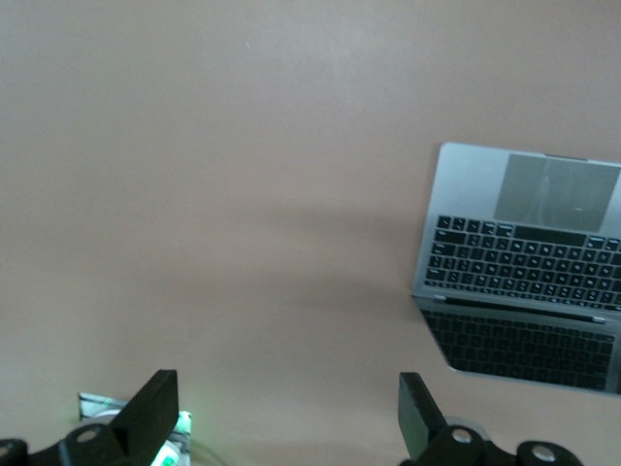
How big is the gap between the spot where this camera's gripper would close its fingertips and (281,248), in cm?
36.2

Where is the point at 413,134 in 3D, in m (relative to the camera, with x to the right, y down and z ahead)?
(0.124, -0.127, 0.465)

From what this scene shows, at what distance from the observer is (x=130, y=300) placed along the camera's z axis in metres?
0.564

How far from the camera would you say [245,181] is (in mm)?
497

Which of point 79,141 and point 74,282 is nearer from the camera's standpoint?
point 79,141

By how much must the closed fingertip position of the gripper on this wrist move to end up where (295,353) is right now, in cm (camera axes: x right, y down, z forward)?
(-1.7, 11.5, 40.6)

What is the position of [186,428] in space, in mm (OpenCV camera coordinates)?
(-214, 323, 630)

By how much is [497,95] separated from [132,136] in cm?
46.0

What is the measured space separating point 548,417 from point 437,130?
0.470 meters

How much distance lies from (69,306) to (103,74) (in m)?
0.348

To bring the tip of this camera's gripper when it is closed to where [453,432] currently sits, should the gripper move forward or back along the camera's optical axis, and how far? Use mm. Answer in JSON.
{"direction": "back", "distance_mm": 57}

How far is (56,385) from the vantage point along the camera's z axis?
0.623 m

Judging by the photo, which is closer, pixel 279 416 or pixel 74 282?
pixel 74 282

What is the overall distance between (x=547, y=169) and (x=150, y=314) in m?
0.583

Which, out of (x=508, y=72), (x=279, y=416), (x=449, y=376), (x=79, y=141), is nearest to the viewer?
(x=508, y=72)

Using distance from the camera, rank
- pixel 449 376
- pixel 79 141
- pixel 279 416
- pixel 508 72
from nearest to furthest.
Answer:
pixel 508 72 < pixel 79 141 < pixel 449 376 < pixel 279 416

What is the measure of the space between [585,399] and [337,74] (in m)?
0.587

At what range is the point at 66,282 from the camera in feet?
1.846

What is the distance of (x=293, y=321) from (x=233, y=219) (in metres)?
0.173

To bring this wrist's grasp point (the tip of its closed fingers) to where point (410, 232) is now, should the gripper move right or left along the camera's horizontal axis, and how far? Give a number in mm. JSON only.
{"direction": "right", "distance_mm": 140}

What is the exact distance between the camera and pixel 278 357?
574 millimetres

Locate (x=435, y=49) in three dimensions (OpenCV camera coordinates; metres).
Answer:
(0.142, -0.218, 0.435)

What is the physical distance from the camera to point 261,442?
62.6cm

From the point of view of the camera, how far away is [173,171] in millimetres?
501

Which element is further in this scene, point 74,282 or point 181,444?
point 181,444

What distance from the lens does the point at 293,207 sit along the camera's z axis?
19.82 inches

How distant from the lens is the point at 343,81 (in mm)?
452
